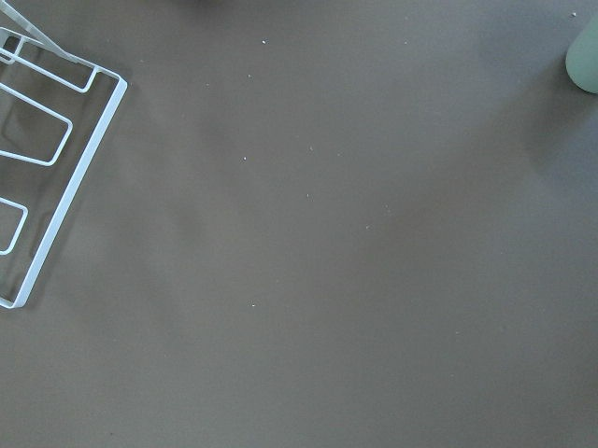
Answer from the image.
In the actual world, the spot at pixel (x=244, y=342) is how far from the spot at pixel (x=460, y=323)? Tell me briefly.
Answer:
Roughly 0.187 metres.
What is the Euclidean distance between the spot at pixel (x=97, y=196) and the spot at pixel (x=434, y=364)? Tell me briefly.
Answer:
roughly 0.332 metres
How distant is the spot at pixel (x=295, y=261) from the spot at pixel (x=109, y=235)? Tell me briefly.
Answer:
0.168 metres
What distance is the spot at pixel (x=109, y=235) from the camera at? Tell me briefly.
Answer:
It's about 0.389 metres away.
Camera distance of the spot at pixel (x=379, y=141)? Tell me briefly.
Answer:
The camera is 0.391 metres from the spot at pixel (x=379, y=141).
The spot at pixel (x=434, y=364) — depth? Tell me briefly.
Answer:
That's 0.373 metres.
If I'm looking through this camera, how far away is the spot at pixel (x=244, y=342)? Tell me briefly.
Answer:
Around 0.378 metres.
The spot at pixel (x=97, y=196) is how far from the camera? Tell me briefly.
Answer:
Maybe 0.393 metres.
